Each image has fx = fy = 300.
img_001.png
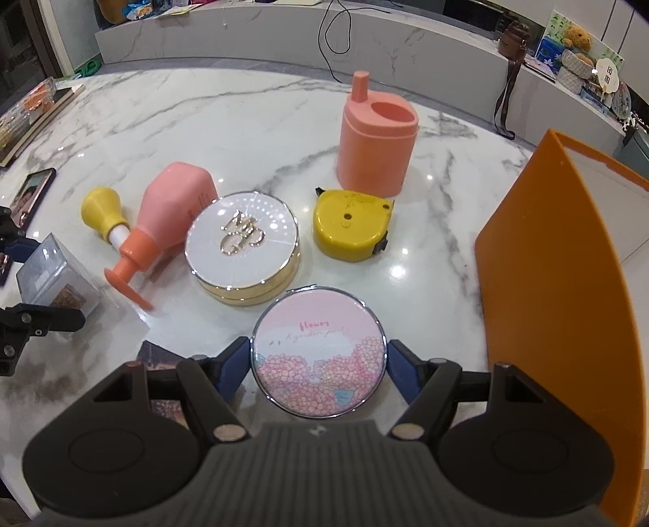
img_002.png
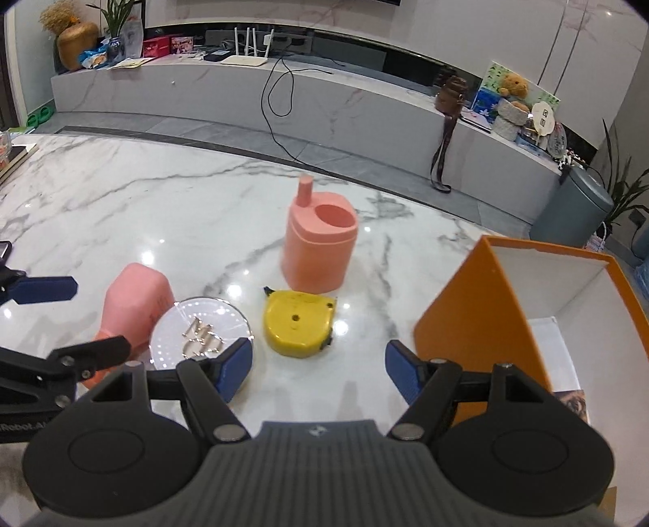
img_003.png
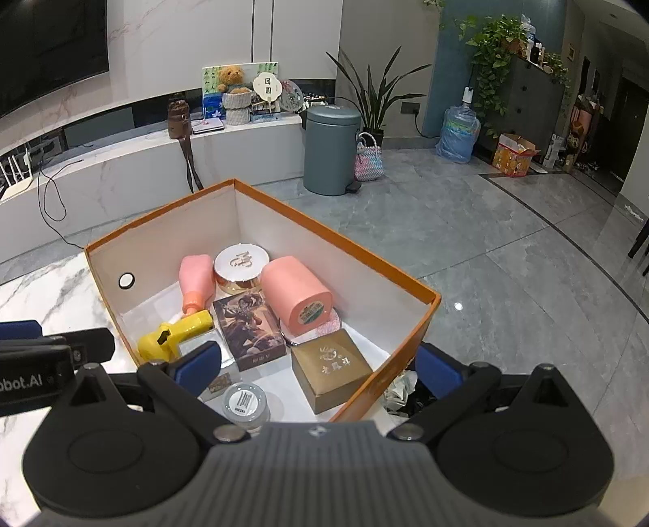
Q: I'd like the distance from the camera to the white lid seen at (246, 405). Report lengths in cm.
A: 23.7 centimetres
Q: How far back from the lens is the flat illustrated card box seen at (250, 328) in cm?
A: 30.9 centimetres
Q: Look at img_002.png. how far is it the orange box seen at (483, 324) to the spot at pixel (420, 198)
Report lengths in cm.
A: 104.7 centimetres
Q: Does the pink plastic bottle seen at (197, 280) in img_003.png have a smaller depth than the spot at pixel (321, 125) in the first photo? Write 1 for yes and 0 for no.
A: 0
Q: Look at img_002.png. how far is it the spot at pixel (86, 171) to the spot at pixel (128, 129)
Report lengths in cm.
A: 123.0 centimetres
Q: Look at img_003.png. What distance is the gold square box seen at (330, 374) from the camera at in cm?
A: 25.3 centimetres
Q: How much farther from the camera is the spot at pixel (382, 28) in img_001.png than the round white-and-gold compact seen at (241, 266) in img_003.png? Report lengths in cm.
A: 48.4 centimetres
